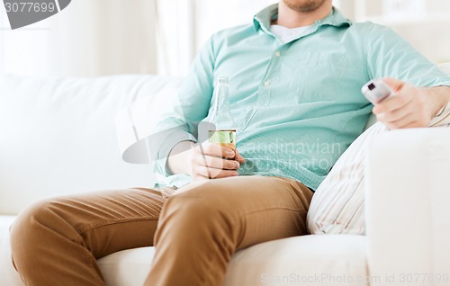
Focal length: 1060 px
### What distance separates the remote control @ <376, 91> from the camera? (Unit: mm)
3018 millimeters

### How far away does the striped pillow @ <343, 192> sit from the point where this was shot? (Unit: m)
3.178 meters

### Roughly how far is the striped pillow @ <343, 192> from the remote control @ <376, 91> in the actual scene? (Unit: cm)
34.3 centimeters

